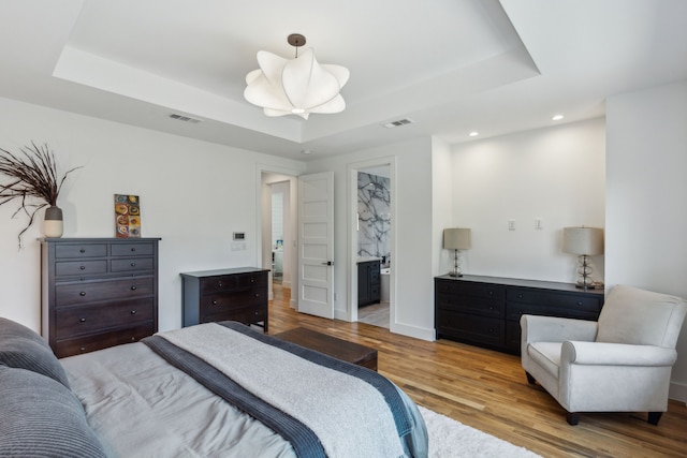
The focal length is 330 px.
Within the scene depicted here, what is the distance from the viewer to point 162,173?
3857 mm

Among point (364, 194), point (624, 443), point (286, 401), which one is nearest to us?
point (286, 401)

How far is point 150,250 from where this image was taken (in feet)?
11.0

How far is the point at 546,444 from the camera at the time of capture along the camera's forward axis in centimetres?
205

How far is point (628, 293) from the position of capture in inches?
101

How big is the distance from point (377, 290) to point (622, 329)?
392cm

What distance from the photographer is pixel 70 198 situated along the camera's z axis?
3227 mm

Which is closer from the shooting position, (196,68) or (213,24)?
(213,24)

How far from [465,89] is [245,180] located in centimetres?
306

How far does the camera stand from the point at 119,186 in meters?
3.54

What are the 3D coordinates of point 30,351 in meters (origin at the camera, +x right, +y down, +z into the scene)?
(-1.26, 0.49, 1.35)

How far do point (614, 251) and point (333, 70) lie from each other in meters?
2.75

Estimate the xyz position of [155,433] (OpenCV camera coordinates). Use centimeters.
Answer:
(-64, 70, 114)

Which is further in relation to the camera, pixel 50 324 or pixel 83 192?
pixel 83 192

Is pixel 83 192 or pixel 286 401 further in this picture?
pixel 83 192

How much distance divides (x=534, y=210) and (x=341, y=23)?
2938 millimetres

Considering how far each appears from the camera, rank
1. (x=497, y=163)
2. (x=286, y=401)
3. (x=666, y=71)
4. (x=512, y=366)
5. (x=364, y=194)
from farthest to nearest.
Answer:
(x=364, y=194) → (x=497, y=163) → (x=512, y=366) → (x=666, y=71) → (x=286, y=401)

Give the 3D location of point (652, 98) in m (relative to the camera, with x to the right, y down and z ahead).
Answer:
(2.50, -1.06, 2.71)

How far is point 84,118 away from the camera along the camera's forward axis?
330cm

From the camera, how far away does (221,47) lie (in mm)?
2527

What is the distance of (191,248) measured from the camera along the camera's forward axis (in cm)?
409

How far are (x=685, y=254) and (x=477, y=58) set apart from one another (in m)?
2.21

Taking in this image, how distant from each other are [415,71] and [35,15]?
8.39 ft
